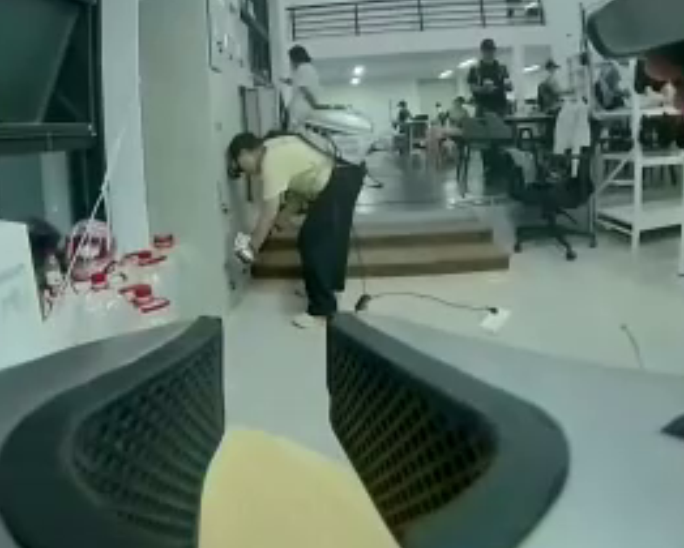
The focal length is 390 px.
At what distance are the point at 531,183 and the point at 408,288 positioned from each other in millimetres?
1350

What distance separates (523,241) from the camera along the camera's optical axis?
10.236ft

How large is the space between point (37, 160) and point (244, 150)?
1166mm

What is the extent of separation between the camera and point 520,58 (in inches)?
153.52

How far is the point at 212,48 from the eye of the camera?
1684 mm

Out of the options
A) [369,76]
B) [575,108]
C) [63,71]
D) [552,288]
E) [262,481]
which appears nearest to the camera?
[262,481]

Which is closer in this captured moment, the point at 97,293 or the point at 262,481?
the point at 262,481

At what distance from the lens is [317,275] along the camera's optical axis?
2.033m

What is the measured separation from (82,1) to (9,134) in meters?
0.890

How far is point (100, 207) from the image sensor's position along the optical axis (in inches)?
74.26

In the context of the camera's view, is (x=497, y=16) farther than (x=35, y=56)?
Yes

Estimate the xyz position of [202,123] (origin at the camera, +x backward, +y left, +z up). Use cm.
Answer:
(-177.9, 69.3, 72.7)

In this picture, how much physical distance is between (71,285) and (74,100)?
3.442 feet

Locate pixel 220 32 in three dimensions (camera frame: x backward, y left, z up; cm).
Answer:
(-176.8, 63.6, 127.9)

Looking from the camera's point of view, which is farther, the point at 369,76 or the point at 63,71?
the point at 369,76

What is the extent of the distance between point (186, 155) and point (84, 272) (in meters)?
0.765

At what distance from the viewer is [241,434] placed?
453 mm

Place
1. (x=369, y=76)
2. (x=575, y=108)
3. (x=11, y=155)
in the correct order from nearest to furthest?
(x=11, y=155), (x=575, y=108), (x=369, y=76)

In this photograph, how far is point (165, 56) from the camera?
164.6 centimetres

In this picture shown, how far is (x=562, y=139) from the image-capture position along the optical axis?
2904 millimetres

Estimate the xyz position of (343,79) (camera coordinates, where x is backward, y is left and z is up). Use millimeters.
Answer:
(-3949, -69, 2084)

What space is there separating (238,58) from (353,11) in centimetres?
219.3

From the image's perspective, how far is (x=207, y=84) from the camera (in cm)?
171.1
